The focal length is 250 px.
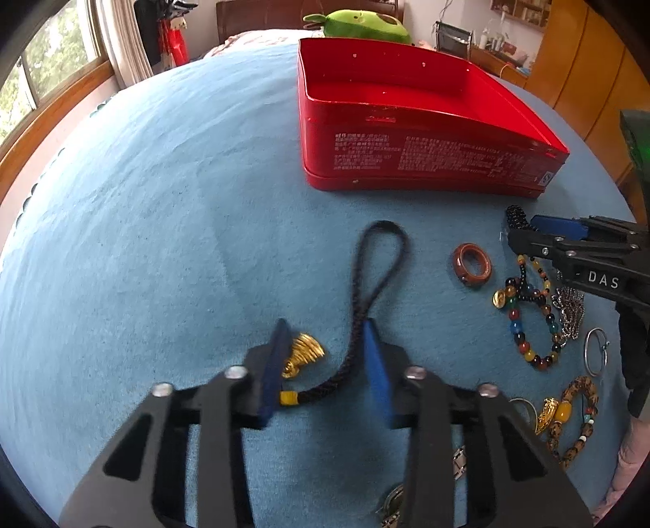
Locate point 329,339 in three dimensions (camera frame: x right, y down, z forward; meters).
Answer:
(0.002, 0.035, 0.116)

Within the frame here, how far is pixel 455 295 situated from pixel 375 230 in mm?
61

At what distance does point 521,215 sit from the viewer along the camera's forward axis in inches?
5.82

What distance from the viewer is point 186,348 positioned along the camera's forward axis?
10.9 centimetres

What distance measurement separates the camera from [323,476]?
0.085 metres

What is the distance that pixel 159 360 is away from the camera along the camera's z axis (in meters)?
0.104

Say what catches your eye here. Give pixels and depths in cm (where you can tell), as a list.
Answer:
- gold charm (305, 353): 11.0 cm
- steel hoop (595, 351)
- black braided cord (378, 264)
- empty red tin box (410, 154)
- brown ring (471, 266)
- round table (142, 203): 15.4 cm

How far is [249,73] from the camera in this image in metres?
0.283

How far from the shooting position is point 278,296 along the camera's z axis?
4.93 inches

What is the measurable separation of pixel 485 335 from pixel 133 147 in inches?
14.45

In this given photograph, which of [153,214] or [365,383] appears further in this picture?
[153,214]

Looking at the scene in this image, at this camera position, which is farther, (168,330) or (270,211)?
(270,211)

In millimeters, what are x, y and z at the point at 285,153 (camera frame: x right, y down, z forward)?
(-32, -89, 179)

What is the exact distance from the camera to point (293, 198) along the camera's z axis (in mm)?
156

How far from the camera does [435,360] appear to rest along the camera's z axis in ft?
0.367

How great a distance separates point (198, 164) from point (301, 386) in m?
0.182

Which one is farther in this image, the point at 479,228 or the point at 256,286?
the point at 479,228

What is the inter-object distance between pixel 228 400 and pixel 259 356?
25 millimetres
